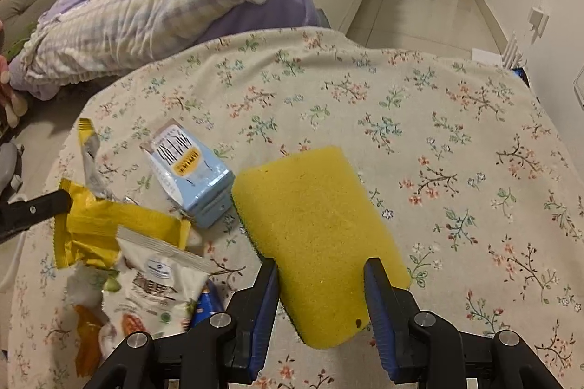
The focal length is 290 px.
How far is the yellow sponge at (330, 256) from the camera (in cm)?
13.3
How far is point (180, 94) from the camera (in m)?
0.33
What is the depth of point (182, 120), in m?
0.30
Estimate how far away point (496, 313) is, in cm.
18.6
